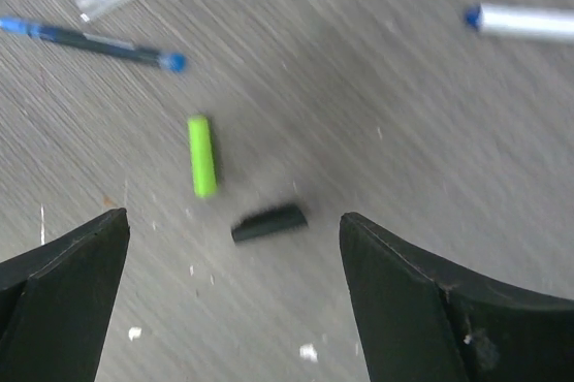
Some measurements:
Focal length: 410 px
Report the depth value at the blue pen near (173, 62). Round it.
In this image, the depth of the blue pen near (173, 62) is roughly 0.22 m.
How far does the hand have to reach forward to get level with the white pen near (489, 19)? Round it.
Along the gripper's pointing direction, the white pen near (489, 19) lies ahead of the fingertips by 0.10 m.
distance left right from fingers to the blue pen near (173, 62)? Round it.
The sideways correction needed to align the end effector with the blue pen near (173, 62) is 0.03 m left.
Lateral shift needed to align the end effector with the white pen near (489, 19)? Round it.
The arm's lateral step to align the jaws with the white pen near (489, 19) is 0.12 m right.
